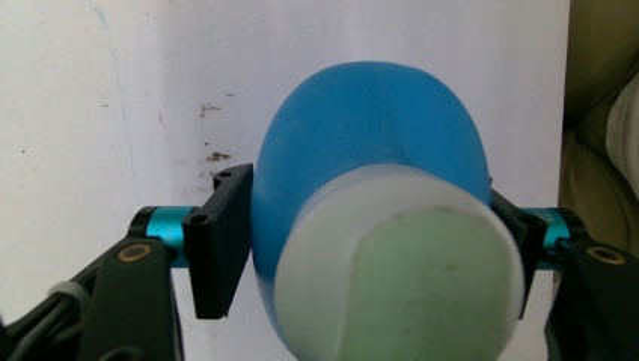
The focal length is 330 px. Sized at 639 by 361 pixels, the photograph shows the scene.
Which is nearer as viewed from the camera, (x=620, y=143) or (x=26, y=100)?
(x=26, y=100)

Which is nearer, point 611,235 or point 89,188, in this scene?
point 89,188

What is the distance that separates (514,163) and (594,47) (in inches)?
8.09

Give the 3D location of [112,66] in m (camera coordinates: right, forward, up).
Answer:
(-0.141, 0.220, 0.077)

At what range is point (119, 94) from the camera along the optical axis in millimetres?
223

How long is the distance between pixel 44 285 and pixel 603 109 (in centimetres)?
55.2

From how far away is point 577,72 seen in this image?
34.0 cm

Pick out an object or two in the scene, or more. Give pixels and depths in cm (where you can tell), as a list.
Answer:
- bottle (369, 142)
- cap (400, 277): 5.6 cm

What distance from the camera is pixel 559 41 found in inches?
8.34

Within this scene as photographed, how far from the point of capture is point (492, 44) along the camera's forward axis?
21.3cm

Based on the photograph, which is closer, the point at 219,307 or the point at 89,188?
the point at 219,307

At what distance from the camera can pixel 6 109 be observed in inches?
8.92

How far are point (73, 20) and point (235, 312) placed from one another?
0.234 meters

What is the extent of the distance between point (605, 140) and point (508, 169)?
216 millimetres

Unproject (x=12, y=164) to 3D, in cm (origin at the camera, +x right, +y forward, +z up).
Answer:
(-22.1, 23.4, 1.2)

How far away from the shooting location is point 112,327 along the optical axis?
5.3 cm

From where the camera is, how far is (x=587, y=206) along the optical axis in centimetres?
34.5

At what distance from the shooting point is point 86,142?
230mm
